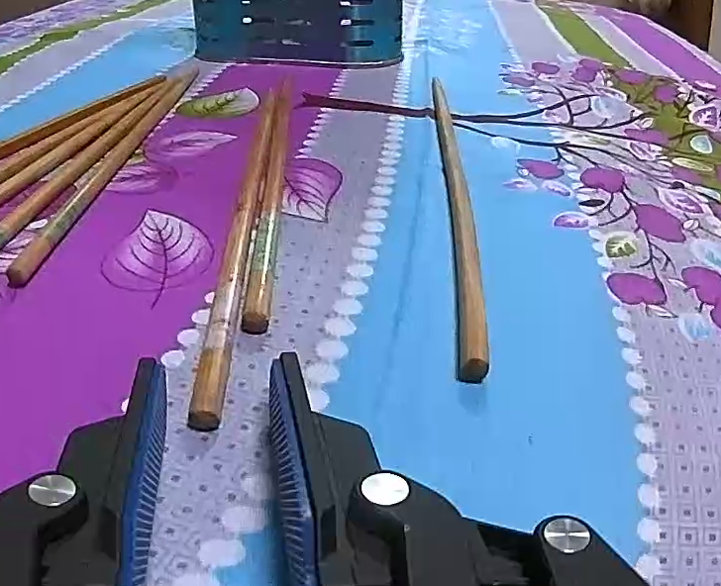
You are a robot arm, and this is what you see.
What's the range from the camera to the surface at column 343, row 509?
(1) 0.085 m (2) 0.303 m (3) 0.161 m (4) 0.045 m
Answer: 1
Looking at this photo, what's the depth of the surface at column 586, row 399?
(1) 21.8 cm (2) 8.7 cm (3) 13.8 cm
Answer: 3
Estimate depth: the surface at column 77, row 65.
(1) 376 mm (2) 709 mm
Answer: 1
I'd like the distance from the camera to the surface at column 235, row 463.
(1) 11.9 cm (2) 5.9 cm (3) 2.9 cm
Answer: 1
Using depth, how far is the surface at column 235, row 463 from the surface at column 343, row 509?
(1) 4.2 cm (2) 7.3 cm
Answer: 1
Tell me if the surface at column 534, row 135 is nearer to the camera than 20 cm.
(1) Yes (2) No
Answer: 2
